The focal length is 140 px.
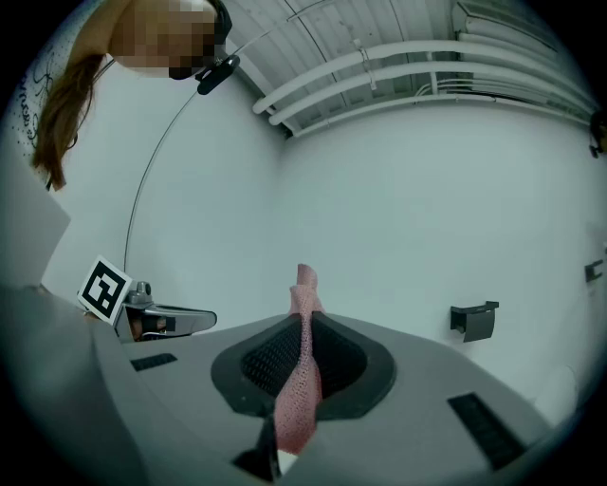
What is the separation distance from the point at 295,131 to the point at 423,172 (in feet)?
3.687

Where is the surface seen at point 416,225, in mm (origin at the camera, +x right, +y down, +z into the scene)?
(519, -76, 574)

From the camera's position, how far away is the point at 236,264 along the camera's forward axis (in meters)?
0.781

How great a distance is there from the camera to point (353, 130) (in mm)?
927

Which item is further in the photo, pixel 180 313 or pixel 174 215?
pixel 174 215

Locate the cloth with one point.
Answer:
(299,374)

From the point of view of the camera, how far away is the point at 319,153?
3.365 ft

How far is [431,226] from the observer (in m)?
0.537

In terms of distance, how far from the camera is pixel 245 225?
0.860 meters

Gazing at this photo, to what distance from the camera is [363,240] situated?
2.262ft

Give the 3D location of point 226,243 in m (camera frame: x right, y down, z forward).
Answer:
(-0.439, 0.010, 0.736)

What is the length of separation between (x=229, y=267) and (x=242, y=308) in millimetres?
259

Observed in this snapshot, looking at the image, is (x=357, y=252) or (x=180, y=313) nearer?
(x=180, y=313)

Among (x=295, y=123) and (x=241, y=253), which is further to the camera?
(x=295, y=123)

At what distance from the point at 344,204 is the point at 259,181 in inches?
25.05

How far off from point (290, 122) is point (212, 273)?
1367 millimetres

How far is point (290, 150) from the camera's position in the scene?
1.219m

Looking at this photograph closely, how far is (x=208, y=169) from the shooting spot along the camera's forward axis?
25.51 inches
